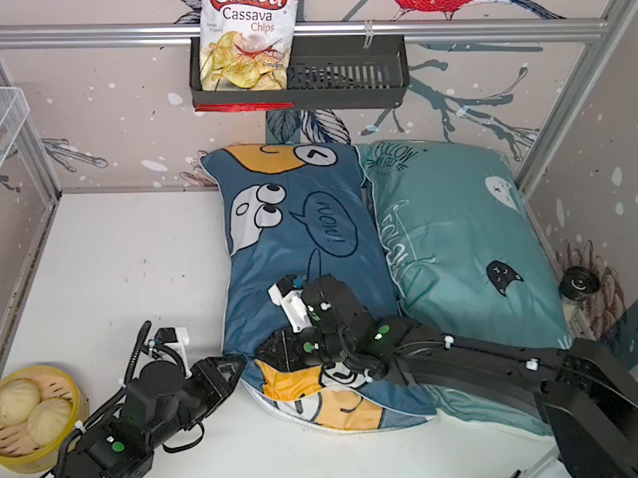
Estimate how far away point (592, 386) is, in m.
0.50
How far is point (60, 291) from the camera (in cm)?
105.6
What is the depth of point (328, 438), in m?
0.85
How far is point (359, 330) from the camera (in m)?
0.67
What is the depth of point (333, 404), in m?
0.86
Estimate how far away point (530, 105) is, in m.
1.09
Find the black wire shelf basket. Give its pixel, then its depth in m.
(327, 72), 1.084 m
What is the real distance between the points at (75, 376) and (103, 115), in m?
0.56
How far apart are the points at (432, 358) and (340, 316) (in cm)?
13.2
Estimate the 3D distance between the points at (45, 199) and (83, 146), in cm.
19.3
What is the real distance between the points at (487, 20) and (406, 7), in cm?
16.0
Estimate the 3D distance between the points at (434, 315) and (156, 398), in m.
0.51
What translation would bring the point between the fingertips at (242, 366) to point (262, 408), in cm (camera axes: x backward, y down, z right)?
-2.2, 7.7, 3.3
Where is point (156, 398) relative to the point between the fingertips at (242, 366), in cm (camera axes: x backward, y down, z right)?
20.1, -1.6, -9.8
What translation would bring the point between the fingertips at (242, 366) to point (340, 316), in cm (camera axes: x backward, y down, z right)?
15.4, -11.0, 13.6
